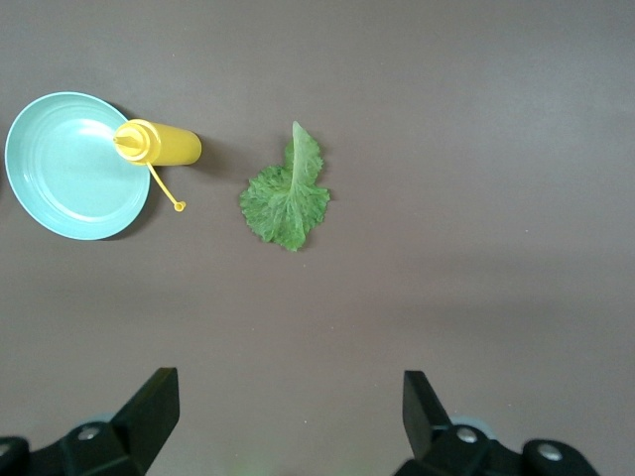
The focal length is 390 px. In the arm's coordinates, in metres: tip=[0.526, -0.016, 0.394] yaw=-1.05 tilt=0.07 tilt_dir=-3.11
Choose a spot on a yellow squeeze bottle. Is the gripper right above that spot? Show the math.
Yellow squeeze bottle: pixel (144, 143)
Where the gripper would land: (319, 231)
Offset right in the image ≈ -0.172 m
Offset up in the image ≈ 0.117 m
Image right, in the arm's axes = (cos(yaw), sin(yaw)) = (cos(-1.05), sin(-1.05)) = (0.498, -0.867)
Image up, in the arm's axes = (-sin(yaw), cos(yaw)) = (0.867, 0.498)
Move = offset right × image right + offset up × image up = -0.172 × (0.498, -0.867) + 0.117 × (0.867, 0.498) = (0.016, 0.207) m
Target = tip + move = (0.526, -0.016) + (0.016, 0.207) = (0.542, 0.191) m
Distance to move = √(0.016² + 0.207²) = 0.208 m
Lined up (within 0.02 m)? 0.208 ≥ 0.02, so no
